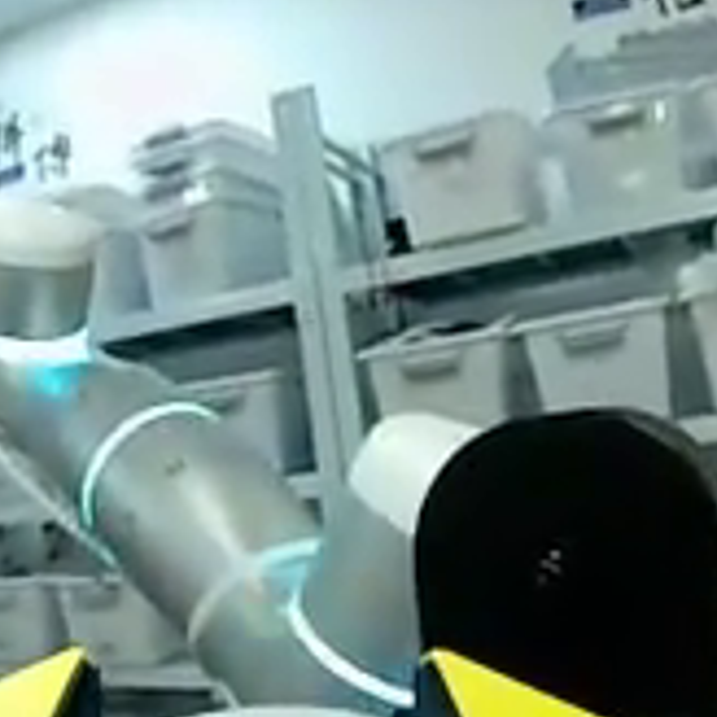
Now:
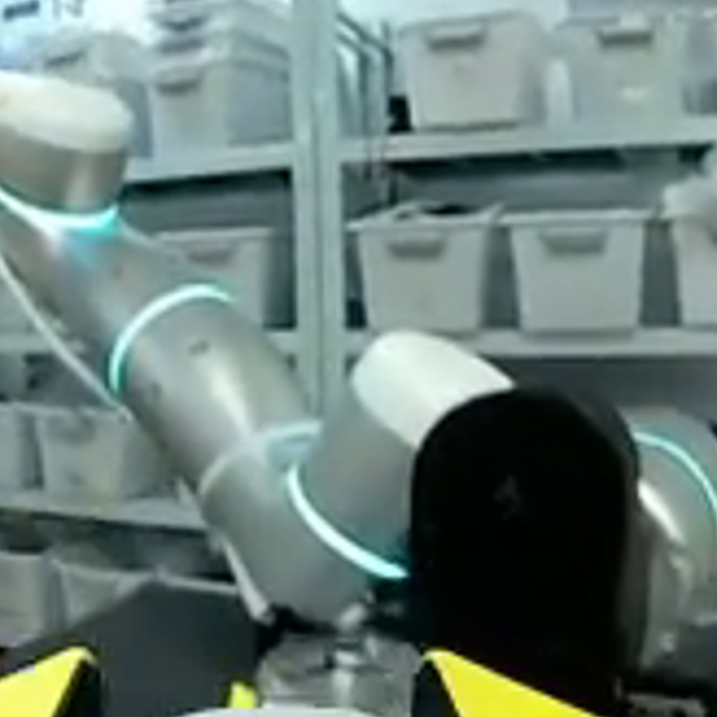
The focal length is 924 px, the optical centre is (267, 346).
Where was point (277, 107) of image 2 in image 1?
[273, 245]
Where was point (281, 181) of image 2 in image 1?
[285, 320]
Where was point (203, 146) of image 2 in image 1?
[200, 293]
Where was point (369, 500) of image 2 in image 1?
[382, 622]
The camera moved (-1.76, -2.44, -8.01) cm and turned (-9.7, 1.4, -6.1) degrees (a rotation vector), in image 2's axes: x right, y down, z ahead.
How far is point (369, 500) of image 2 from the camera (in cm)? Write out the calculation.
Same point in image 1: (382, 622)
Lens distortion: too large to triangulate
Estimated depth: about 42.6 cm
